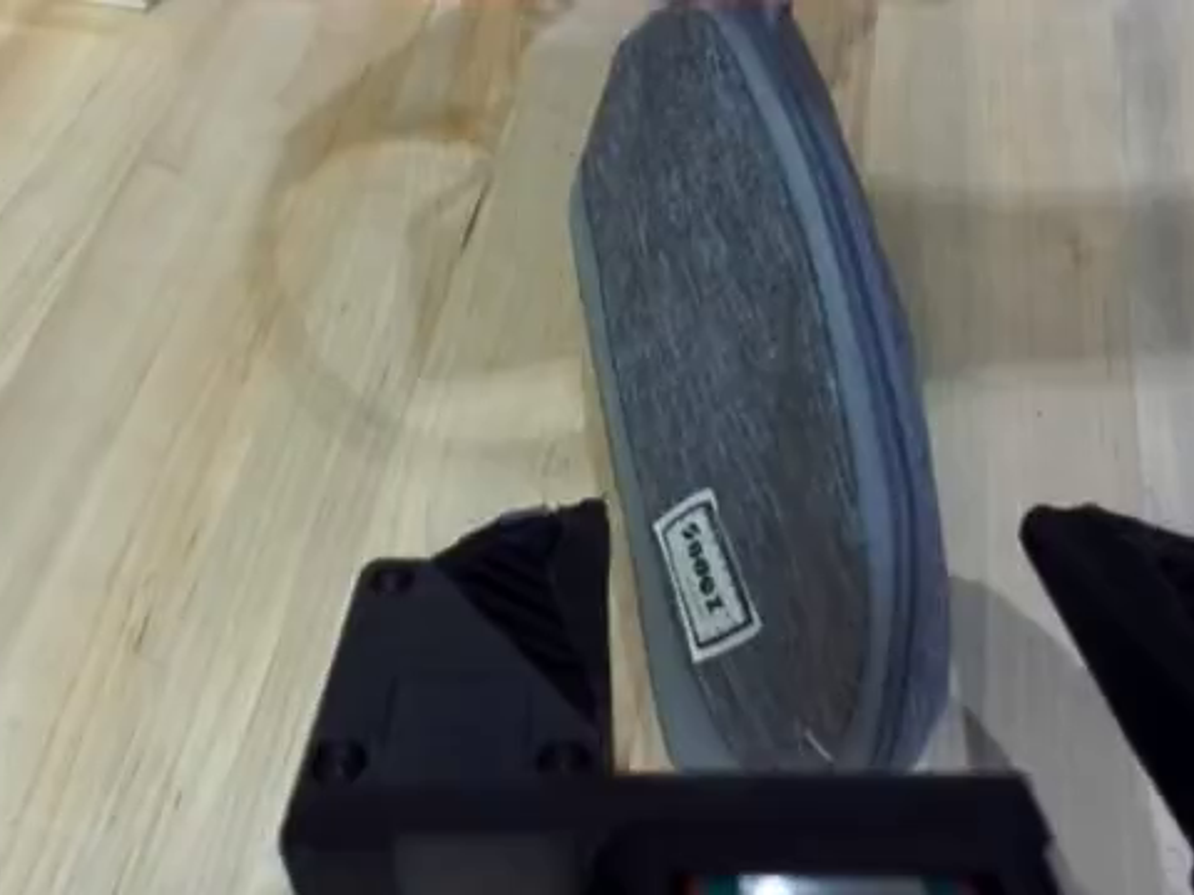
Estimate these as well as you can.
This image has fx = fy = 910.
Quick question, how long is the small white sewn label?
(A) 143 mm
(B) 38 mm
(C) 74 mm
(B) 38 mm
